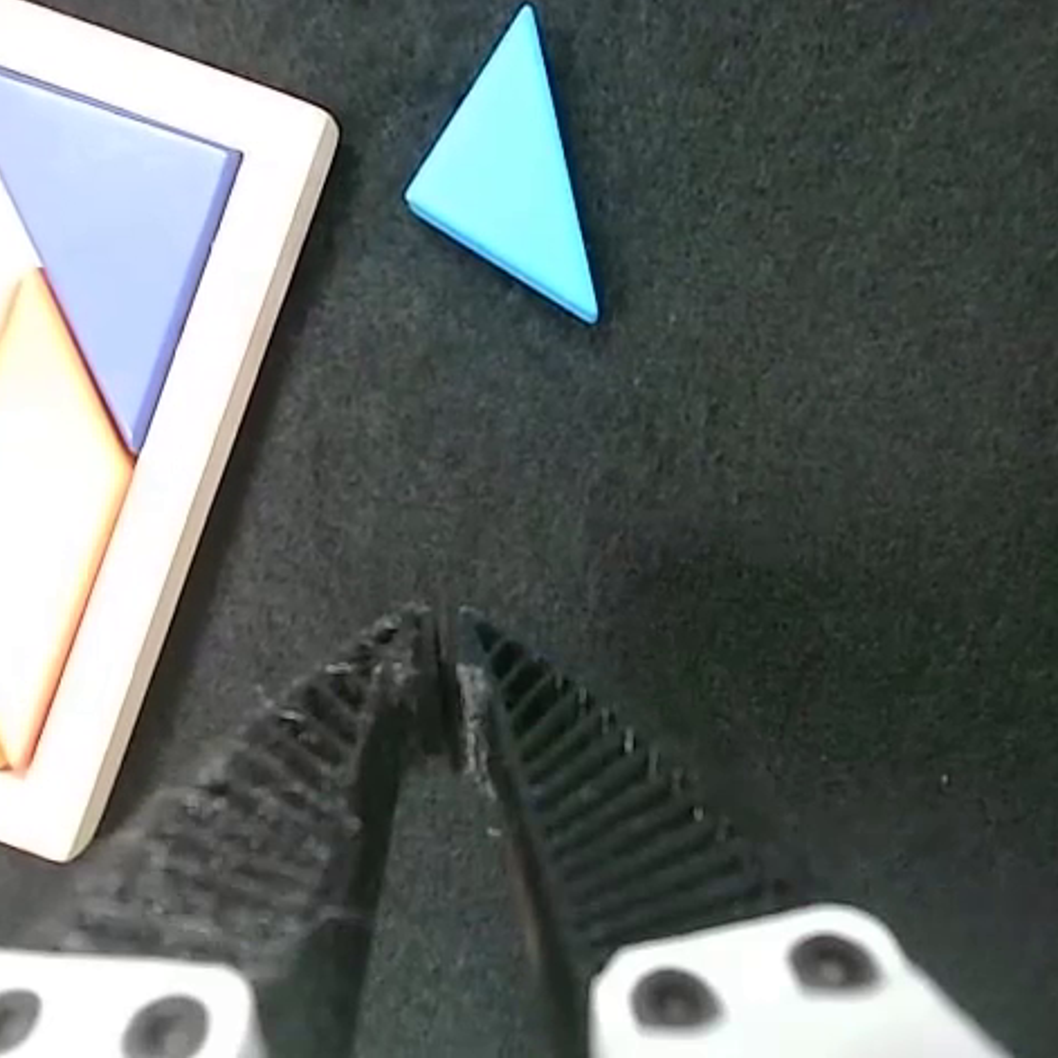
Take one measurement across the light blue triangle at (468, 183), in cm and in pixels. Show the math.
Actual size: about 2.5 cm
Endpoints: (404, 197), (567, 162)
Size in the image = sqrt((567 - 404)^2 + (197 - 162)^2) = 167 px
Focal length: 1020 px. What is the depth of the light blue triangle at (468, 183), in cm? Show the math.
Depth = focal length * actual size / size in the image = 1020 * 2.5 / 167 = 15.3 cm
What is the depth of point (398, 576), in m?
0.16
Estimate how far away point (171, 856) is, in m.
0.09
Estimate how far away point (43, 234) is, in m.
0.16
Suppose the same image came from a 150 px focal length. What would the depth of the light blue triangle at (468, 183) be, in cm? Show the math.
Depth = focal length * actual size / size in the image = 150 * 2.5 / 167 = 2.2 cm
